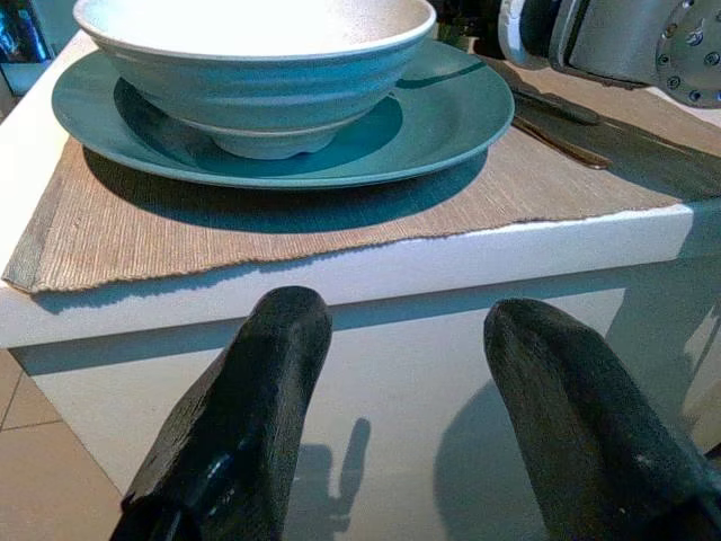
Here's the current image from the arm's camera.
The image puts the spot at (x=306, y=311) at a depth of 9.2 centimetres.
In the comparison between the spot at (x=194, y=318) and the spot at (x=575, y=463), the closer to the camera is the spot at (x=575, y=463).
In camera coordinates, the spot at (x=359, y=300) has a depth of 21.1 centimetres.
